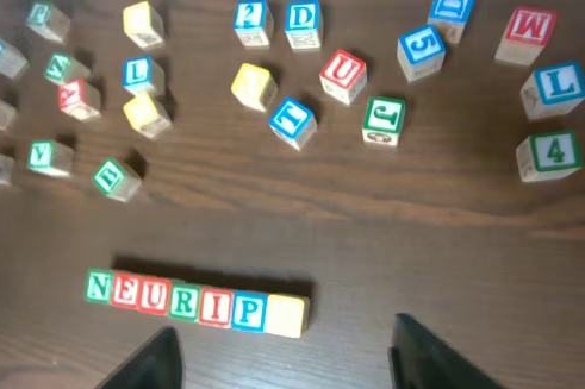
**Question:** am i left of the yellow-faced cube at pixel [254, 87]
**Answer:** Nope.

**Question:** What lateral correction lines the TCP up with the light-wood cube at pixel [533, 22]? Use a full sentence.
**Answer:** Measured left/right from the fingertips, the light-wood cube at pixel [533, 22] sits 20.0 cm right.

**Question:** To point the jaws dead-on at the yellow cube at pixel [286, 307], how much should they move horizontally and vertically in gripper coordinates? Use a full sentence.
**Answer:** To center the yellow cube at pixel [286, 307] on the tool axis, the gripper moves 0.7 cm right and 13.0 cm down.

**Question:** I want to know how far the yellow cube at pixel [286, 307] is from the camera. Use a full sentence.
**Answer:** The z-distance from the camera to the yellow cube at pixel [286, 307] is 31.4 cm.

